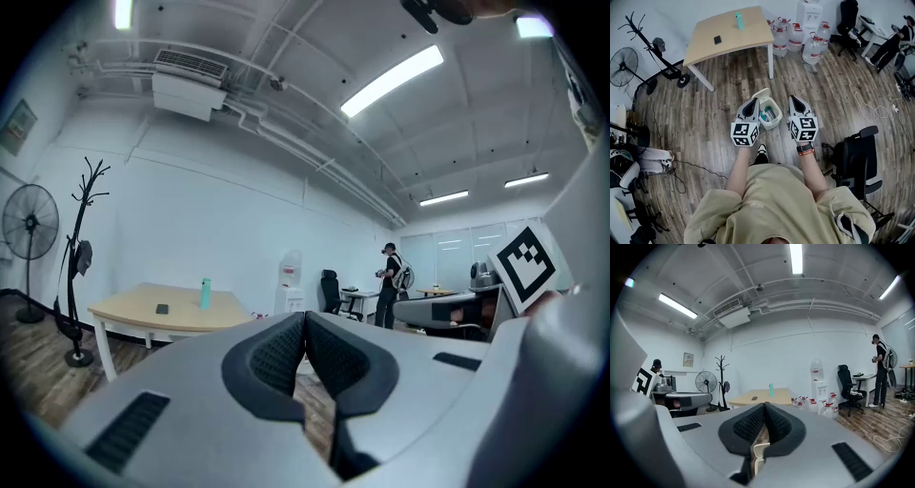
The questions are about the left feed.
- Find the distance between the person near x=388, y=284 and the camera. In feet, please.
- 8.9 ft
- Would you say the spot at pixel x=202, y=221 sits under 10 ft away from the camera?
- yes
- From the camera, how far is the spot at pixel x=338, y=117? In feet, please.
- 5.8 ft
